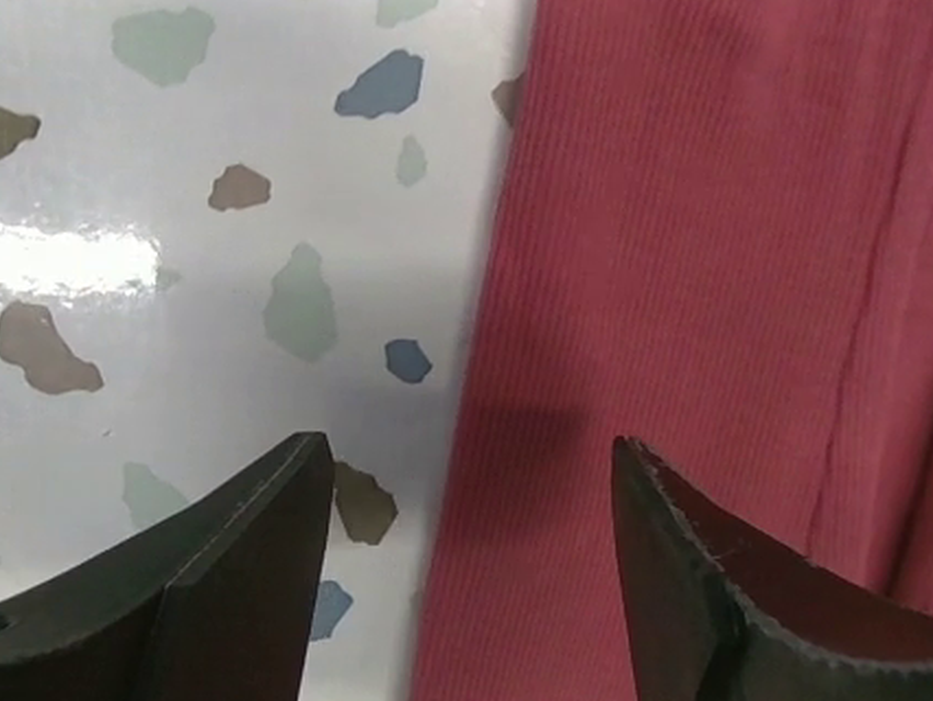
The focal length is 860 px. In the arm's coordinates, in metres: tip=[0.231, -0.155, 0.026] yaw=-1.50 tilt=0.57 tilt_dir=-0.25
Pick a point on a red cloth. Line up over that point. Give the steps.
Red cloth: at (848, 233)
Spot straight below the gripper: (455, 416)
Gap right in the image ~ 0.079 m
Gap up in the image ~ 0.032 m
Image right, in the arm's axes = (cos(yaw), sin(yaw)) = (cos(-1.50), sin(-1.50)) = (0.071, -0.997)
Image up, in the arm's axes = (-sin(yaw), cos(yaw)) = (0.997, 0.071)
Move = gap right * image right + gap up * image up = 0.079 * (0.071, -0.997) + 0.032 * (0.997, 0.071) = (0.038, -0.076) m
Goal = tip + move = (0.231, -0.155) + (0.038, -0.076) = (0.269, -0.231) m
Length of the move = sqrt(0.038**2 + (-0.076)**2) = 0.085 m
Lined up to begin with (within 0.02 m)? 0.085 >= 0.02, so no
